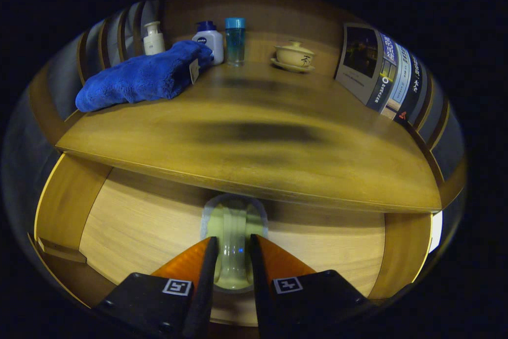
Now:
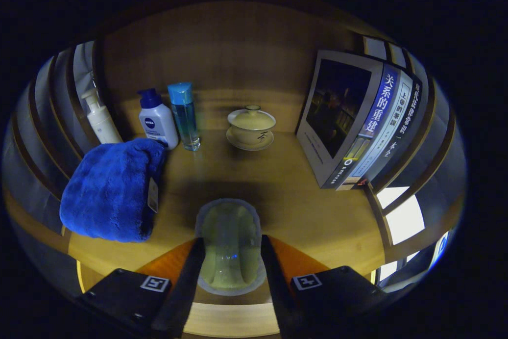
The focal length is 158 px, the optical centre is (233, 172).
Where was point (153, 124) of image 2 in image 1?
[205, 41]
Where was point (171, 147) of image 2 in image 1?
[216, 62]
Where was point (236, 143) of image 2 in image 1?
[280, 64]
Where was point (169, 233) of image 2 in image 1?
[205, 94]
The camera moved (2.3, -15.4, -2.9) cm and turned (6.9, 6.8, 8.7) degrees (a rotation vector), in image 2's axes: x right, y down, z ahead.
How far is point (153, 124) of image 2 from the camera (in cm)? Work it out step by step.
In image 1: (205, 41)
Lens distortion: too large to triangulate
Estimated depth ≈ 25.7 cm
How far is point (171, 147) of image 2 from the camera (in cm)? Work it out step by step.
In image 1: (216, 62)
Lens distortion: too large to triangulate
Estimated depth ≈ 29.4 cm
